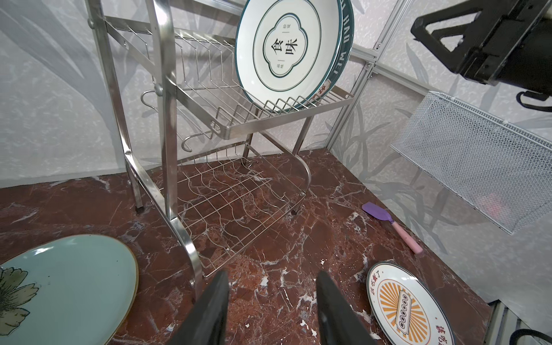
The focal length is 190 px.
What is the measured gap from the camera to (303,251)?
48.4cm

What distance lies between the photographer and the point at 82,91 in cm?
38.6

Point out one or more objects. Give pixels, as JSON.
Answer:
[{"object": "shiny steel wire dish rack", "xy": [167, 119]}]

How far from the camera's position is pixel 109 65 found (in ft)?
0.838

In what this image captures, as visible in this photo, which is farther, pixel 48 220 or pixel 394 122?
pixel 394 122

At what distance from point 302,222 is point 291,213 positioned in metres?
0.039

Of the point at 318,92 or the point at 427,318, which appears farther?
the point at 427,318

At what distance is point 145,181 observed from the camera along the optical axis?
306mm

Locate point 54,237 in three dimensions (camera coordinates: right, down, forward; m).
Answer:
(-0.397, 0.111, 0.348)

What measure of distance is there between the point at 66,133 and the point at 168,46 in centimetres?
44.8

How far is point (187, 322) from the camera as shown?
2.51 inches

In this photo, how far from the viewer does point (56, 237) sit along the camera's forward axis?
1.140 ft

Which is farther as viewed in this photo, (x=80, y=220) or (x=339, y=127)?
(x=339, y=127)

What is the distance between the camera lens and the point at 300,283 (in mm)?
423

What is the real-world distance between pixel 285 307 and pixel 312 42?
0.447 m

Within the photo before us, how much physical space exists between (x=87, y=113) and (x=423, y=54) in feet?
3.106

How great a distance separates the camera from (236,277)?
393mm

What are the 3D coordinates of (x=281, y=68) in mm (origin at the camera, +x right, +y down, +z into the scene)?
(11, -168, 337)
